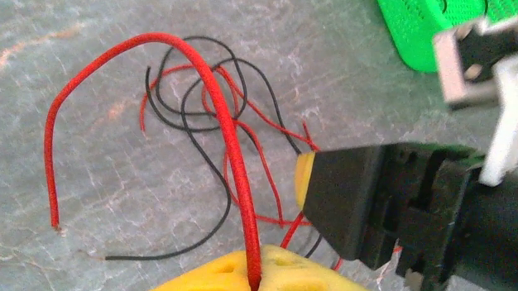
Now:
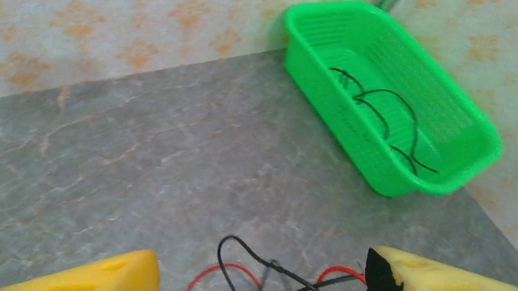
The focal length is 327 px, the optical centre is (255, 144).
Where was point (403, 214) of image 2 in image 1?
[429, 95]
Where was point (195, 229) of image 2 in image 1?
[187, 29]
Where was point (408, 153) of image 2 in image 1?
hidden
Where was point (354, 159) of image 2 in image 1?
[389, 22]
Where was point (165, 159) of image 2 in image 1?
out of view
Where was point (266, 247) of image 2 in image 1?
[256, 69]
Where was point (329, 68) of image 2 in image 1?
out of view
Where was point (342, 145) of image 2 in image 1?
[380, 5]
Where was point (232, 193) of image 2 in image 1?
[238, 13]
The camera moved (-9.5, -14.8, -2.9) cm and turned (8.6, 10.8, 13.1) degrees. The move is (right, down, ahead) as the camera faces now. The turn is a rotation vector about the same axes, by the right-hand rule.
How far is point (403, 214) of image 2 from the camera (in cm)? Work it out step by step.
Same point in image 1: (429, 95)
Lens distortion: small
With the camera's turn undone = (429, 95) rotated by (-8.6, -10.8, -13.1) degrees = (346, 118)
Shift in y = 118 - 214 = -96 px
Pixels from centre = 118 - 144 = -26 px
Depth = (focal length · move down - pixels from centre · move ahead) / shift = (327 · (-14.8) - (-26) · (-2.9)) / (-96) = (-4839.6 - 75.4) / (-96) = -4915 / (-96) = 51.2 cm
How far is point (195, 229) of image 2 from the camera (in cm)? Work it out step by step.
Same point in image 1: (187, 29)
Lens distortion: small
With the camera's turn undone = (187, 29) rotated by (-8.6, -10.8, -13.1) degrees = (104, 102)
Shift in y = 102 - 229 = -127 px
Pixels from centre = 102 - 144 = -42 px
Depth = (focal length · move down - pixels from centre · move ahead) / shift = (327 · (-14.8) - (-42) · (-2.9)) / (-127) = (-4839.6 - 121.8) / (-127) = -4961.4 / (-127) = 39.1 cm
